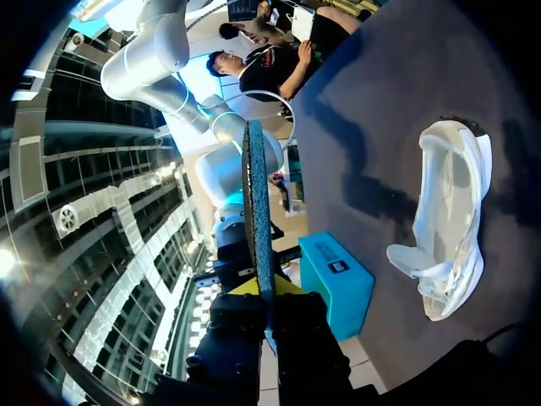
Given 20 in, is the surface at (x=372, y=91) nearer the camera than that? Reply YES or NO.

YES

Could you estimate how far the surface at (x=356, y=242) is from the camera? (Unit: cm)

51

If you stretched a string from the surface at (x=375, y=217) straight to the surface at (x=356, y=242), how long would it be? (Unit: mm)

144

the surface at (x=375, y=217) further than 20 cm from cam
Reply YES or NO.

YES

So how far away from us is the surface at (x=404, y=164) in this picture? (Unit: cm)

26

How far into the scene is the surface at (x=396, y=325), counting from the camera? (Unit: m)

0.29

